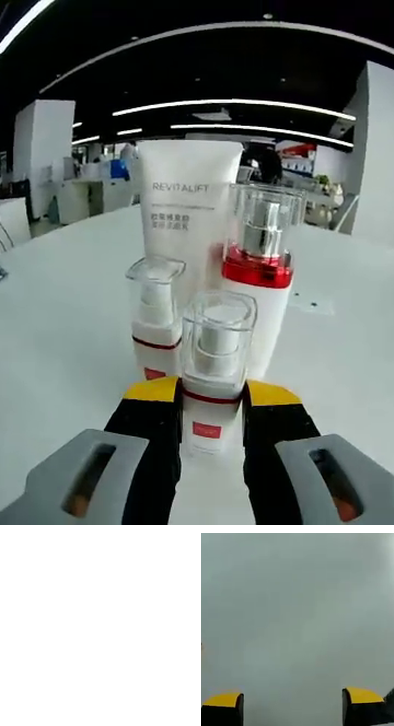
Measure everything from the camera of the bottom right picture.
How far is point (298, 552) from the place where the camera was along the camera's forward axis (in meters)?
0.244

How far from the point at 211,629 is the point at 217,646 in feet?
0.087

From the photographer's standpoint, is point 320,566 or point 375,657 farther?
point 320,566

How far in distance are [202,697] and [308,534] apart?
0.322 m

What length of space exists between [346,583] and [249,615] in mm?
133

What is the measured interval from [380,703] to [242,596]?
0.195 m

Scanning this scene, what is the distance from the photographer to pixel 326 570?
21.6 centimetres

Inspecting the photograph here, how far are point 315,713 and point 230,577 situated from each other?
0.218 m

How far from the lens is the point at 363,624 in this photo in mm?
169

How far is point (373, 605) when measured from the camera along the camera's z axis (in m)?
0.182

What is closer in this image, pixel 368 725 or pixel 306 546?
pixel 368 725

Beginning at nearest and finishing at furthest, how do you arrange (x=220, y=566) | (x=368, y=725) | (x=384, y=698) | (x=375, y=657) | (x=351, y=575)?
1. (x=368, y=725)
2. (x=384, y=698)
3. (x=375, y=657)
4. (x=351, y=575)
5. (x=220, y=566)

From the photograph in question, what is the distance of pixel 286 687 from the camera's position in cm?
14.1

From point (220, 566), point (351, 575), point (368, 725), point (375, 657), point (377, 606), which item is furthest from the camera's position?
point (220, 566)

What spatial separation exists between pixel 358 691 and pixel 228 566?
261 mm

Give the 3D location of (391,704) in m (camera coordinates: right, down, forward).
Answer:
(0.092, 0.075, 0.123)

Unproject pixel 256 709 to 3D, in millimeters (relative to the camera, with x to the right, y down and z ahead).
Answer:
(-38, 75, 131)

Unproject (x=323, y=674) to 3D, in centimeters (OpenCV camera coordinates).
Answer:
(2.5, 4.2, 14.6)

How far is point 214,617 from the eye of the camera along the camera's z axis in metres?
0.185

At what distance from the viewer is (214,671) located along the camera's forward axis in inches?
5.91

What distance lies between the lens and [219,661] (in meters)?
0.156

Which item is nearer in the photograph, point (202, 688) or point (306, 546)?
point (202, 688)

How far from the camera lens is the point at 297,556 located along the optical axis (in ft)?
0.780
